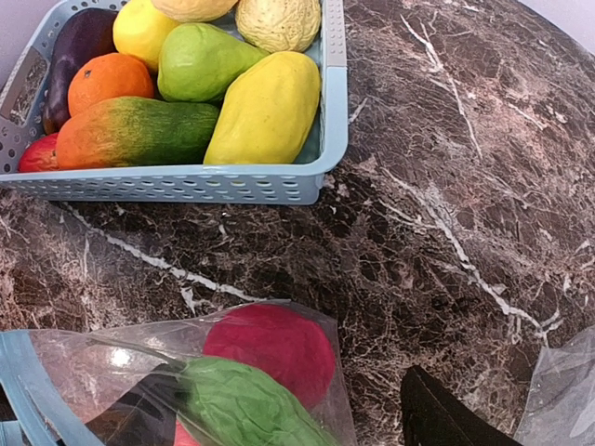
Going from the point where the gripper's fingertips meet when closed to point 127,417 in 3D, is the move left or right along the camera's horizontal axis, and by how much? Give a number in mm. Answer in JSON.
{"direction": "left", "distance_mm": 39}

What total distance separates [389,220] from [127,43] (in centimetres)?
25.4

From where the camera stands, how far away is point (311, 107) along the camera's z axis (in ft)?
0.674

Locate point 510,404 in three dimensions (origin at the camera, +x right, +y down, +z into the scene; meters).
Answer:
(0.171, 0.139, 0.176)

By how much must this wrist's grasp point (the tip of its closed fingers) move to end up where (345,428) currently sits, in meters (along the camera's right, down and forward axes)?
(0.039, 0.090, 0.094)

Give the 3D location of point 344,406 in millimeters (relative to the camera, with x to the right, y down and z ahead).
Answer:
(38, 125, 192)

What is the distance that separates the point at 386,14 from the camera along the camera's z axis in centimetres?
26.8

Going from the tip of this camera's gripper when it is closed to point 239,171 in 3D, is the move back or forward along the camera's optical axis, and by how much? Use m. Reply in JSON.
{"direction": "forward", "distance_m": 0.054}

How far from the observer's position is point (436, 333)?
0.198m

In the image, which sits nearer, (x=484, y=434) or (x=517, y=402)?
(x=484, y=434)

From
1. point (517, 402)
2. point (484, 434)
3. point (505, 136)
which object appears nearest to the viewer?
point (484, 434)

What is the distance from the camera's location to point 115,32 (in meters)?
0.213

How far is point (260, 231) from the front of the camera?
22.6 cm

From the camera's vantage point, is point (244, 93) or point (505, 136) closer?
point (244, 93)

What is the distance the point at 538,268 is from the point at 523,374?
0.085m

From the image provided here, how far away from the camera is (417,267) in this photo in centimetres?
21.0

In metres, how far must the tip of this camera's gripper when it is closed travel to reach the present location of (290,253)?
0.131

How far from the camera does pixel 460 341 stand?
0.637ft

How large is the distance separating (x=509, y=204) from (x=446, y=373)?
5.48 inches

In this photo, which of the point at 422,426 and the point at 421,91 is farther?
the point at 421,91

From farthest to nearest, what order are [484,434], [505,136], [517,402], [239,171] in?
1. [505,136]
2. [517,402]
3. [239,171]
4. [484,434]

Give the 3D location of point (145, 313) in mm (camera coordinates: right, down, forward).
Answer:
(-109, 68, 219)

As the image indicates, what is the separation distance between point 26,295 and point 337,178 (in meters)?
0.309

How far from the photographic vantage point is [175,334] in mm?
213

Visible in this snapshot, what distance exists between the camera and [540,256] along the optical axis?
20.0 centimetres

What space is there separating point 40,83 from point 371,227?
33.6 centimetres

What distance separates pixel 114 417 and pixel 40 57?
337 mm
